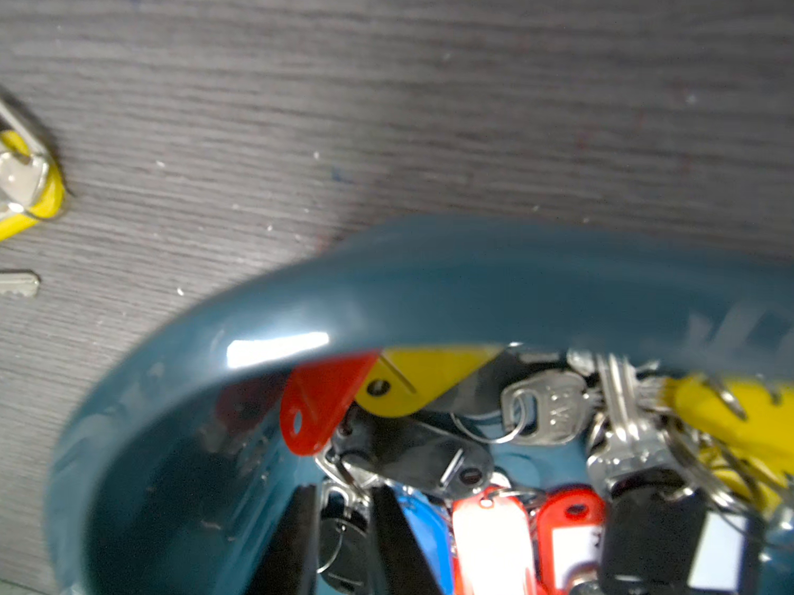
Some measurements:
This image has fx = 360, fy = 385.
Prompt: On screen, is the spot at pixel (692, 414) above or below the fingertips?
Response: Above.

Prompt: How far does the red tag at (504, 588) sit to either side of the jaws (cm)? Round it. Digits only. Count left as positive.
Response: -5

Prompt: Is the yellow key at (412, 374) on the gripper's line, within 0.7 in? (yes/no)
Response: No.

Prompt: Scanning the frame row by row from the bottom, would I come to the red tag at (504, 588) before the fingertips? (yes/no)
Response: Yes.

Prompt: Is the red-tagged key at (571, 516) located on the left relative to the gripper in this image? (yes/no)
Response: No.

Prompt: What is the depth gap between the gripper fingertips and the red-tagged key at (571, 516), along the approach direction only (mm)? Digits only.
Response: 6

